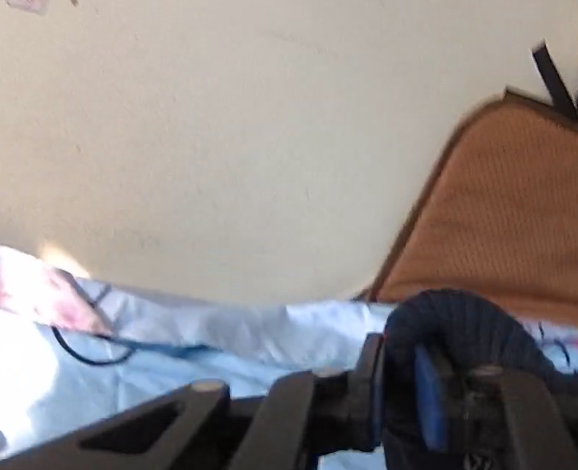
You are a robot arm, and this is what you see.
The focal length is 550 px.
How far is the spot at pixel (378, 229) away from the spot at pixel (92, 249) (centimetres)? -> 25.1
Find the distance between the spot at pixel (6, 27) and the camera. Give it in centimetres. -> 34.5
Is the distance from the camera to the spot at pixel (378, 229) greater than the distance to the spot at pixel (338, 86)? Return a boolean. -> True
Measure the straight-line distance from the spot at pixel (283, 50) to the spot at pixel (373, 304). Give it in centimetres. -> 24.1
